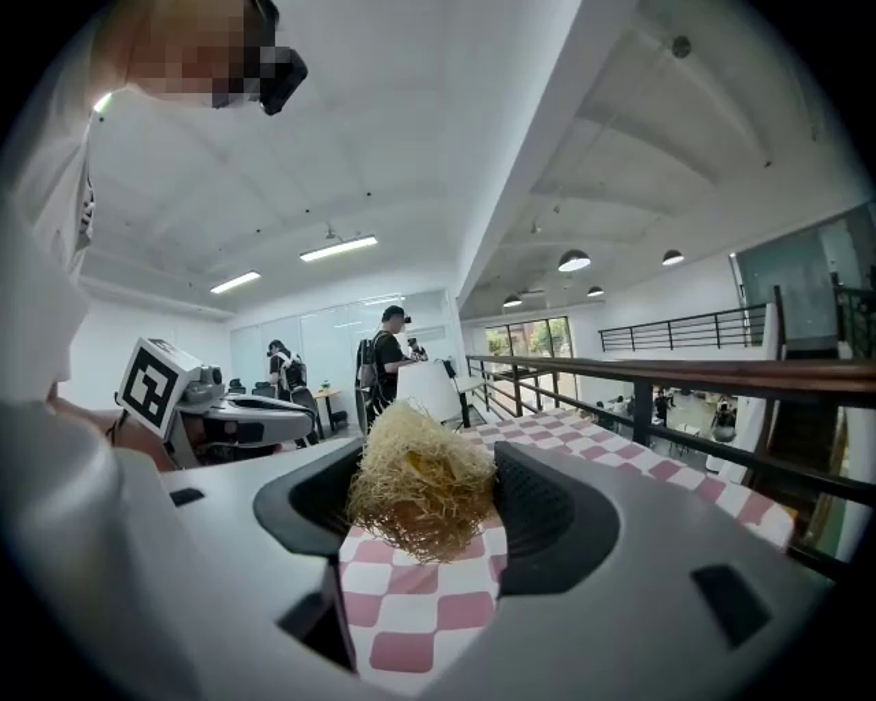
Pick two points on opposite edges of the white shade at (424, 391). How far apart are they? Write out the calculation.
Physical size ≈ 17.9 cm
Opposite edges: (397, 391), (456, 391)
Apparent size = 456 − 397 = 59 px
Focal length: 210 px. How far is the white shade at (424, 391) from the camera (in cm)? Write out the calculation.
Distance from the camera = focal length × physical size ÷ apparent size = 210 × 17.9 ÷ 59 = 63.7 cm
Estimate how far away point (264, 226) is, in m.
2.695
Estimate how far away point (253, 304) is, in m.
3.904
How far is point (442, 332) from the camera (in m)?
4.231
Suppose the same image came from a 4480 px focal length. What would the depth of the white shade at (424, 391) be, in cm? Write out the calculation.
Distance from the camera = focal length × physical size ÷ apparent size = 4480 × 17.9 ÷ 59 = 1359.2 cm
